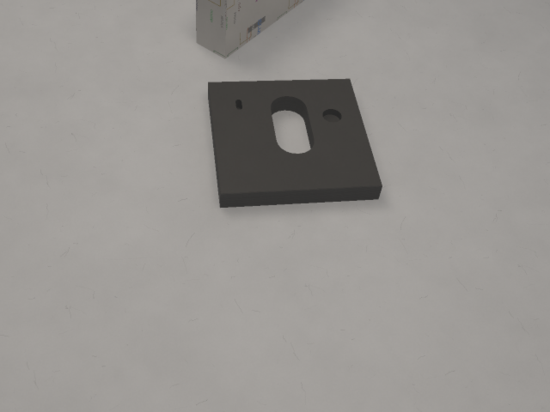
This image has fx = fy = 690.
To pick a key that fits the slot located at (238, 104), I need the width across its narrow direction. 0.2 in.
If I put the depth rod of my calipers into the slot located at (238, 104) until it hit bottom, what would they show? 0.4 in.
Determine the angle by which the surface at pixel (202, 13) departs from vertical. 0 deg.
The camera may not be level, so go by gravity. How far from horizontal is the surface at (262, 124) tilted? 0 deg.
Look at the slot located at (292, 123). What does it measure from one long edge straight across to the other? 1.2 in.
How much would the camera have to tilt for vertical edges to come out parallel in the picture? 51 deg.
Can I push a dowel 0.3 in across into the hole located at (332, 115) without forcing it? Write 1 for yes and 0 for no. 1
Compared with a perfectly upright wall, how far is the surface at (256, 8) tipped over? 0 deg.
